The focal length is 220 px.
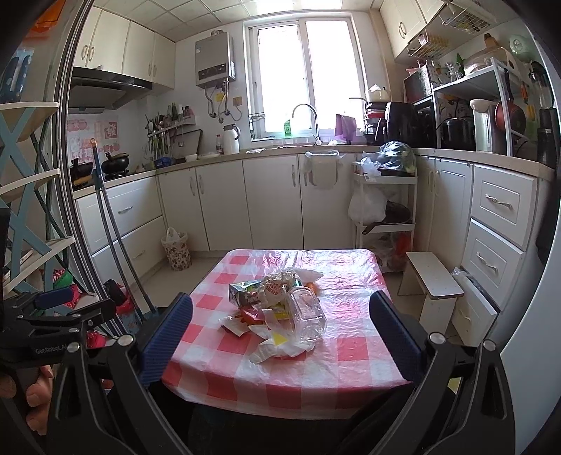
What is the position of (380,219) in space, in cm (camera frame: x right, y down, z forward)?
(54.6, -8.0, 108.5)

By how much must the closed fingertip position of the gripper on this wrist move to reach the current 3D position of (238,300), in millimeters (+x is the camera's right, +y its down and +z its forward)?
(-88, 101, 301)

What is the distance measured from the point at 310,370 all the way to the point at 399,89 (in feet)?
6.75

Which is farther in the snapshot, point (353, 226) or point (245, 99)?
point (245, 99)

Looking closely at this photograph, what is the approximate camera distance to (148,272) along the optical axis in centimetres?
140.0

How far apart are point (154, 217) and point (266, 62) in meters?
1.75

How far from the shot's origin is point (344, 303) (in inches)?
18.10

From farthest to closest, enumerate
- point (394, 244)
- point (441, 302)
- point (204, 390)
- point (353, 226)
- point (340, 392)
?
point (353, 226) > point (394, 244) > point (441, 302) > point (204, 390) > point (340, 392)

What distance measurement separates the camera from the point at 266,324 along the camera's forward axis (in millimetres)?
379

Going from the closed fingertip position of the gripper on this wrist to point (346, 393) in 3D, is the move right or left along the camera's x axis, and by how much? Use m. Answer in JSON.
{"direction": "right", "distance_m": 0.099}

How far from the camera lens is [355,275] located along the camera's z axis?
1.829 ft

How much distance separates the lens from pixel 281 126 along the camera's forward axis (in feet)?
5.89

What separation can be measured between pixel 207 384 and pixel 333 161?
1.18 meters

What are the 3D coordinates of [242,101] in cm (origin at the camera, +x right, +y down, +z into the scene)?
(-35.1, -121.7, 168.2)

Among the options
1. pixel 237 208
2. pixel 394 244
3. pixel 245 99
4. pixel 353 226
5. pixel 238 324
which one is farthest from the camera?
pixel 245 99

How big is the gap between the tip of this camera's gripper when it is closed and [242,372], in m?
0.27

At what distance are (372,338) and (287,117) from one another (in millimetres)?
1898

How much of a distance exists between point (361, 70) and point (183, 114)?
1737 millimetres

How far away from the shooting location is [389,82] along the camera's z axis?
1.34 metres

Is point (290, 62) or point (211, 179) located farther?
point (290, 62)

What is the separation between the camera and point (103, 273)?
958 millimetres

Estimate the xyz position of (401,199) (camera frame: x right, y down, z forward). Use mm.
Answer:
(805, -234, 1263)

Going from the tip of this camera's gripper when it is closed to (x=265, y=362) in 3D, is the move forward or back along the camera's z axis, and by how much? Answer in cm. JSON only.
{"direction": "forward", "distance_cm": 19.5}

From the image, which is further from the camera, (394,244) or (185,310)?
(394,244)

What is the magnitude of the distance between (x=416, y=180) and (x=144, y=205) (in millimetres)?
1812

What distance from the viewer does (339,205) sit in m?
1.34

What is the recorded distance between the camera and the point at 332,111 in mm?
1663
